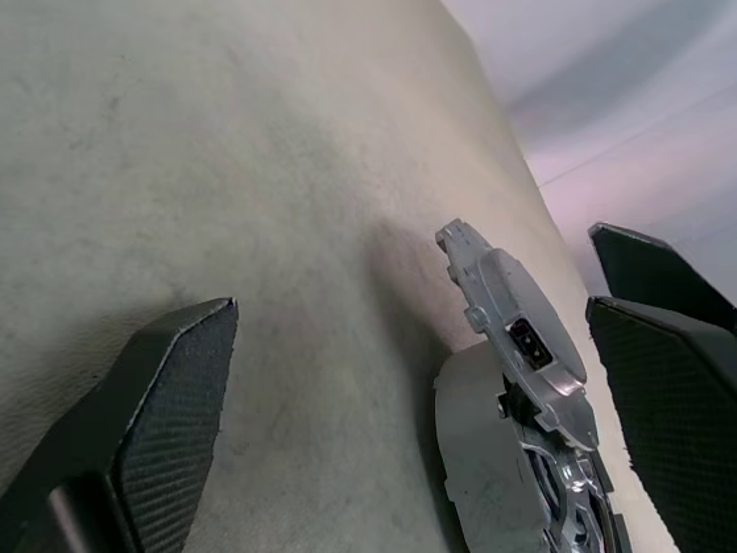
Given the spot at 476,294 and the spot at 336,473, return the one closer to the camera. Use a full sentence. Between the spot at 476,294 and the spot at 336,473, the one that comes first in depth is the spot at 336,473.
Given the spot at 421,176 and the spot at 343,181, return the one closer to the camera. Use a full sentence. Between the spot at 421,176 and the spot at 343,181, the one that comes first in depth is the spot at 343,181.
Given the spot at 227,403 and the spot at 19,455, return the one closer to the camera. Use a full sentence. Between the spot at 227,403 and the spot at 19,455, the one that comes first in depth is the spot at 19,455.
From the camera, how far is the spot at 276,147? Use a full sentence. From the lens, the spot at 276,147 is about 0.174 m away.
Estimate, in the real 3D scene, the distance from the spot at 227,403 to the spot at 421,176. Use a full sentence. The distance separating the spot at 227,403 and the spot at 421,176 is roughly 0.206 m.
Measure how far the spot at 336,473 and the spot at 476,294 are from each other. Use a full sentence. In the real scene, the spot at 336,473 and the spot at 476,294 are separated by 0.068 m, point to point.
